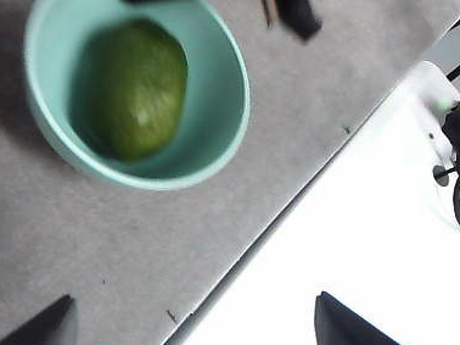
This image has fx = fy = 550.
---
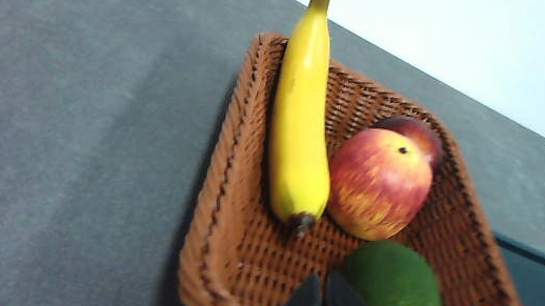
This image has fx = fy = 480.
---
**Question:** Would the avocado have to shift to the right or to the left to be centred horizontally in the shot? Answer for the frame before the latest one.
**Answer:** right

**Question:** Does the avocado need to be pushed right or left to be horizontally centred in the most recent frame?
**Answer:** left

